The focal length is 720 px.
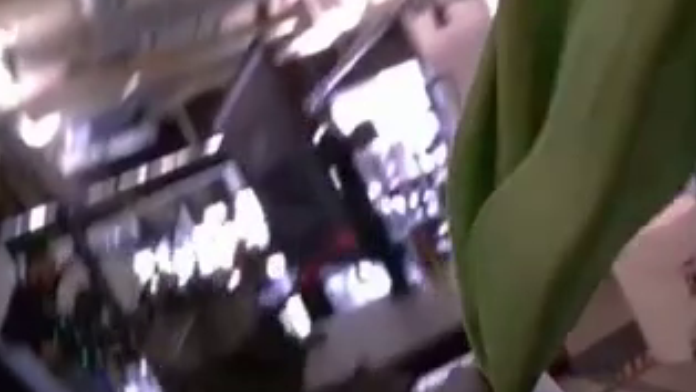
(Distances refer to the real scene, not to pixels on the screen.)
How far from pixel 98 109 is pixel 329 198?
173.28 inches

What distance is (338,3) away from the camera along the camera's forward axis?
552.3 centimetres

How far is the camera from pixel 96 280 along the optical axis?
5019 millimetres

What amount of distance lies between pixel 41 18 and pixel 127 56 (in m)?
0.891

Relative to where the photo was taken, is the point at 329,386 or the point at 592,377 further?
the point at 592,377

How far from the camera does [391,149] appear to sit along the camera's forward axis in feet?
17.964

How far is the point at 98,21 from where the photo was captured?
4.588 metres

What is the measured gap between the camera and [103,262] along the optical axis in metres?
5.038

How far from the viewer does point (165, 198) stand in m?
5.152

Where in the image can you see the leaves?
(604, 94)

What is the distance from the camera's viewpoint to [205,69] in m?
5.435

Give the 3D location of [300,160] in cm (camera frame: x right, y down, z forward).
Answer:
(-7.1, -5.3, 116.1)

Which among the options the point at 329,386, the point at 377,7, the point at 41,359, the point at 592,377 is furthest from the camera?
the point at 377,7

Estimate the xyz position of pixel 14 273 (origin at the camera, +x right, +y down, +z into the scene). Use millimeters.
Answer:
(-2154, 521, 4919)

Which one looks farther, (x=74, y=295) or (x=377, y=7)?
(x=377, y=7)

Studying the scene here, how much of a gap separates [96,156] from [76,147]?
5.28 inches

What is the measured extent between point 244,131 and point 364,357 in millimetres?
458

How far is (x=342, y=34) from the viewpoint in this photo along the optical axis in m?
5.590
